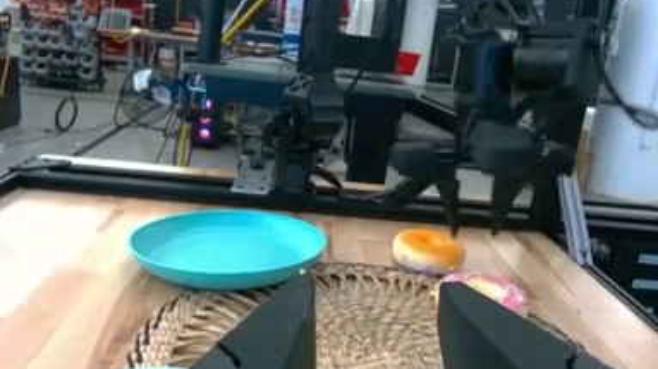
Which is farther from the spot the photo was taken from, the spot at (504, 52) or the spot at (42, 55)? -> spot at (42, 55)
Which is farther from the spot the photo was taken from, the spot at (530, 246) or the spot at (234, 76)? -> spot at (234, 76)
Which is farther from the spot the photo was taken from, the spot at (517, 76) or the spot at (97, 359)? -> spot at (517, 76)
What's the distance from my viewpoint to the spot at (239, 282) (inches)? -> 18.1
